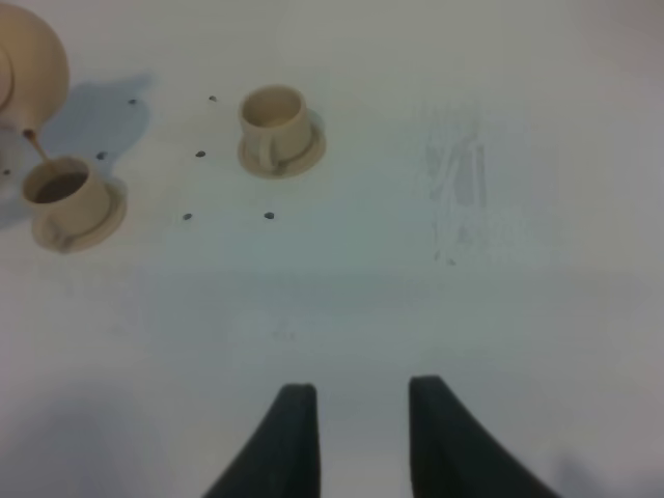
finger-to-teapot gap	38.3 cm
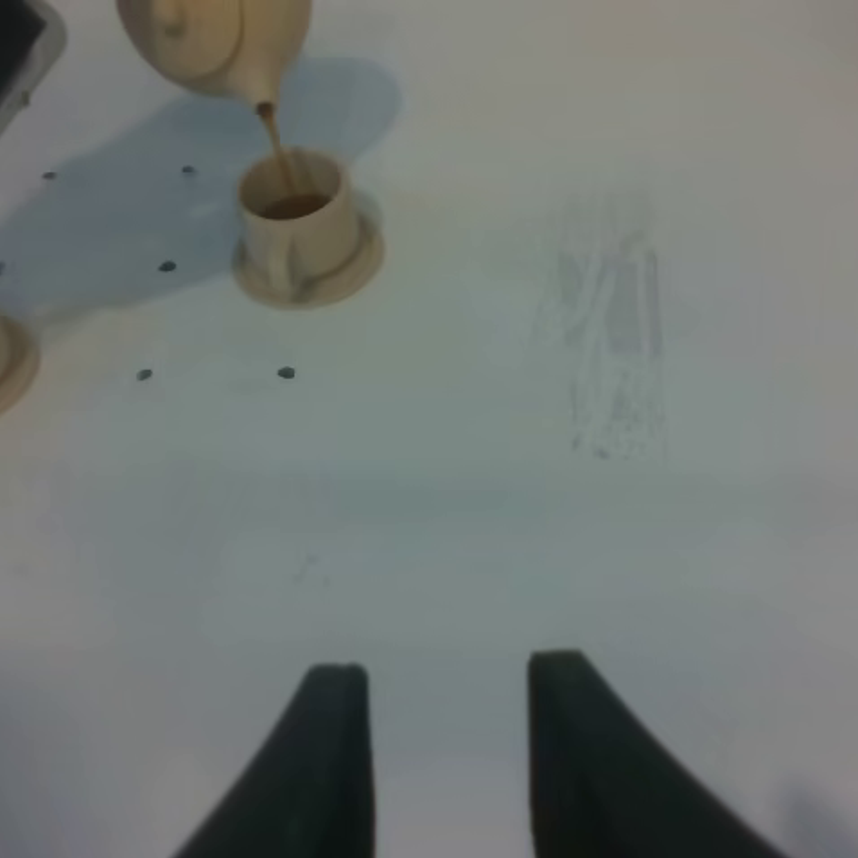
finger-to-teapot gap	34.5 cm
